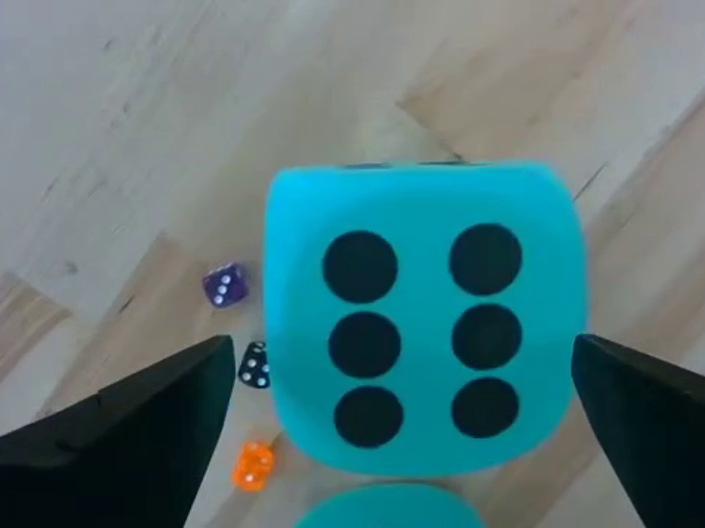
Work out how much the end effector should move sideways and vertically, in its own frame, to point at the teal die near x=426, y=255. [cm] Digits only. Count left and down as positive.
(-0.4, -2.2)
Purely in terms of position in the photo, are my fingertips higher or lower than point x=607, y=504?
higher
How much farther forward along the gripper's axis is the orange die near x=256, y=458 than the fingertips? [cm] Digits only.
6.3
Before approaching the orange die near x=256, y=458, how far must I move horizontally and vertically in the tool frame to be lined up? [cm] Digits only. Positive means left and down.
(5.5, 8.7)
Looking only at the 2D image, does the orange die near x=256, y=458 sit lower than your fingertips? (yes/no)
yes
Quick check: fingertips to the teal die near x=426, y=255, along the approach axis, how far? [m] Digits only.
0.005
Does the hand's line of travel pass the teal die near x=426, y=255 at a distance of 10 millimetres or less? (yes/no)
no
